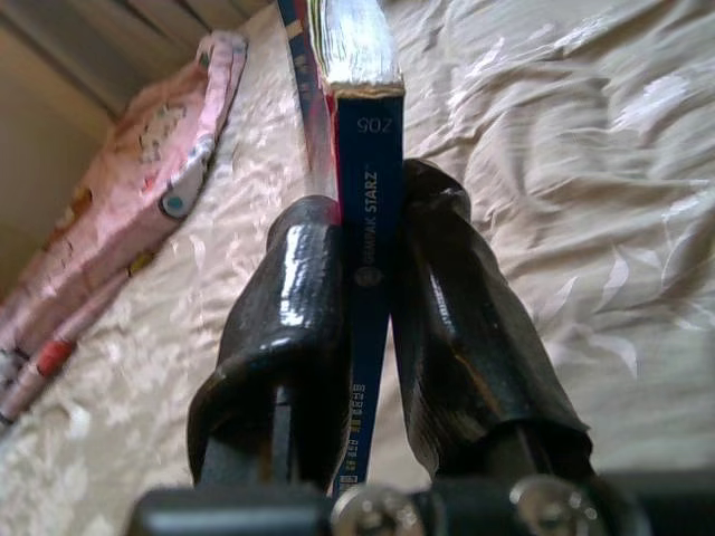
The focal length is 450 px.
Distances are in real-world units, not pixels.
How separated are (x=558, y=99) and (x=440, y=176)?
0.447 meters

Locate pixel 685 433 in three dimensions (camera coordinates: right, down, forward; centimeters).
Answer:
(19.0, 9.7, 25.2)

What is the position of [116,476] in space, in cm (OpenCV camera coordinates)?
(-27.5, 24.7, 51.9)

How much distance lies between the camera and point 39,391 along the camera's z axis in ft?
2.454

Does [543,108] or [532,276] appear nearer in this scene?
[532,276]

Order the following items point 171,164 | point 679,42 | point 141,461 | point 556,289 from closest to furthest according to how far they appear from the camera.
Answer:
point 556,289
point 679,42
point 141,461
point 171,164

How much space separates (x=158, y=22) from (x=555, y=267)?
4.644ft

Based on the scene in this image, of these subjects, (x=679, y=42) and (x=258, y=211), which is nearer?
(x=679, y=42)

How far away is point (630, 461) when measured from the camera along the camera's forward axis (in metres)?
0.259

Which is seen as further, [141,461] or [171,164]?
[171,164]

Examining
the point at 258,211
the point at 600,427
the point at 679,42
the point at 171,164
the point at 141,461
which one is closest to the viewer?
the point at 600,427

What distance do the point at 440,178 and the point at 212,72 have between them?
3.514ft

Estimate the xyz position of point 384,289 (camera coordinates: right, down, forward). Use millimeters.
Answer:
(6, 5, 84)

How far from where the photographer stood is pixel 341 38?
0.076 metres

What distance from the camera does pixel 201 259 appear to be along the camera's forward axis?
2.307 feet

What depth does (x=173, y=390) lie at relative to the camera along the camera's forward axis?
1.812 feet

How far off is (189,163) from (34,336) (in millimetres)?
405

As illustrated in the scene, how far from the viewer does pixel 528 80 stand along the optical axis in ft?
1.616

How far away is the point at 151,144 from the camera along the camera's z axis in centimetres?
109.0

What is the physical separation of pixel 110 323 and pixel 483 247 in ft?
2.674

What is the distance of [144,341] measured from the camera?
660mm

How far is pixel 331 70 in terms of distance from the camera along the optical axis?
6.9cm

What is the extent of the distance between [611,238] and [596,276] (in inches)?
1.36
